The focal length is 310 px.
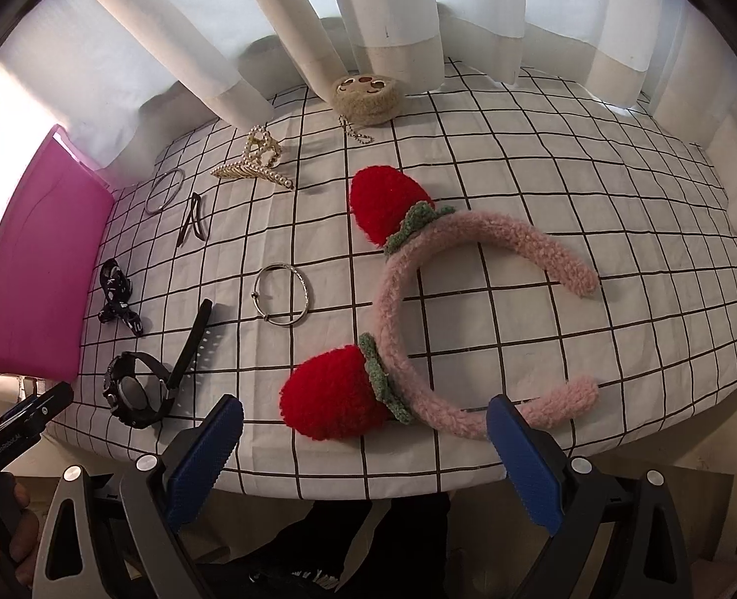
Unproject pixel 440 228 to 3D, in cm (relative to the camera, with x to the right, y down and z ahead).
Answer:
(4.6, -4.6, 18.9)

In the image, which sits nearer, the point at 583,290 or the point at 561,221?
the point at 583,290

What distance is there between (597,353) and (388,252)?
0.164 metres

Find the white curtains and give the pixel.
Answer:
(364, 22)

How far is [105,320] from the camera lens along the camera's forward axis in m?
0.261

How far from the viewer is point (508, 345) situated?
0.608ft

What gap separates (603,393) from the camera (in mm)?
159

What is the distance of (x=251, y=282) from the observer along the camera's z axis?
0.239m

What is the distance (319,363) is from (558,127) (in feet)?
1.057

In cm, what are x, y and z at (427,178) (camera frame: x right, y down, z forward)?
(4.9, -10.1, 23.9)

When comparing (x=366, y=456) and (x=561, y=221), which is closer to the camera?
(x=366, y=456)

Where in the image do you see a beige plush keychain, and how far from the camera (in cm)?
(365,99), 23.8 cm

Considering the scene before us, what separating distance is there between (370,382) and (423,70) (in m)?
0.301

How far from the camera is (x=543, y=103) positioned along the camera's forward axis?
251mm

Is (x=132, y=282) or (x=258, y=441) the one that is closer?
(x=258, y=441)

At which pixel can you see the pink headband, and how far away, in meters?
[463, 300], 0.201 meters

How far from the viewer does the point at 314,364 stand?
17.9cm

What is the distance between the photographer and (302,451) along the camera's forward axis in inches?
7.31

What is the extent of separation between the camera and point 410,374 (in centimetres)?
16.4

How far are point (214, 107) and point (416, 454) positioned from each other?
15.70 inches
